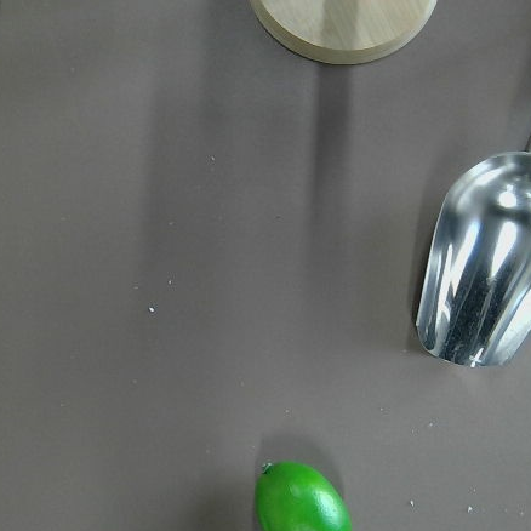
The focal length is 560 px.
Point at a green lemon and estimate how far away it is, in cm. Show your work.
Pixel: (303, 517)
Edge pixels: (256, 515), (349, 515)
Size in the image = 349 - 256 = 93 px
True size ≈ 5.9 cm
Depth = focal length × true size / size in the image = 560 × 5.9 / 93 = 35.5 cm
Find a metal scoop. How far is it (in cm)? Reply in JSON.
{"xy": [500, 274], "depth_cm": 38.1}
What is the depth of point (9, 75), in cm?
41.5
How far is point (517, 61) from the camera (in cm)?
42.4
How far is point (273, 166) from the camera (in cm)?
41.1
